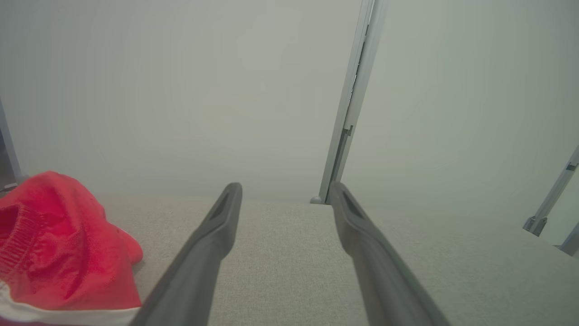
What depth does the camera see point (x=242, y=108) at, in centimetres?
Depth: 63.4 centimetres.

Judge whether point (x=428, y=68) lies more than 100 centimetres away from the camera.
No.

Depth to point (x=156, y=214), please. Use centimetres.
The depth is 36.1 centimetres.

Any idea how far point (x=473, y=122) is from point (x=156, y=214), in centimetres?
Around 95.8 centimetres.

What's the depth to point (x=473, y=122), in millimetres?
Maybe 738 millimetres.

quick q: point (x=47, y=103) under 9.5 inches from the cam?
No.

